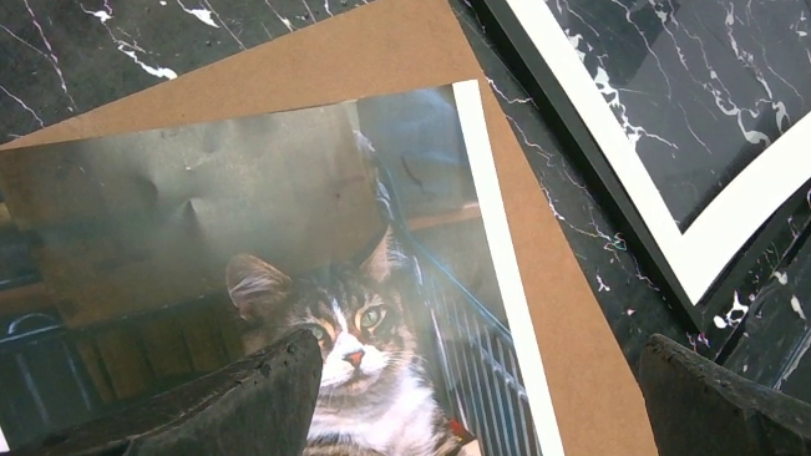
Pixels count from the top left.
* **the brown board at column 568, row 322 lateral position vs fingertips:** right: 6.0 centimeters
